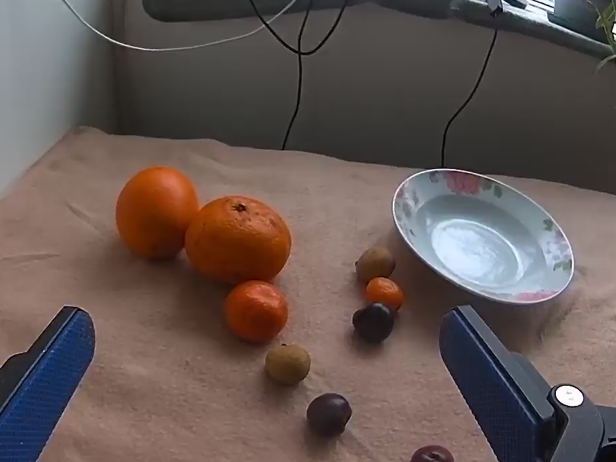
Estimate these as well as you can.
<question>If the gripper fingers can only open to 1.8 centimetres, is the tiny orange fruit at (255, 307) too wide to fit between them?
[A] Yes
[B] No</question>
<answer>[A]</answer>
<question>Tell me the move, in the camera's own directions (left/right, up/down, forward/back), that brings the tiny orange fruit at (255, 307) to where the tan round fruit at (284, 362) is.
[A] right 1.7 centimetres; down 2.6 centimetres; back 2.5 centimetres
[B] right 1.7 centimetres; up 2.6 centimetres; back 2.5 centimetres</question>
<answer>[A]</answer>
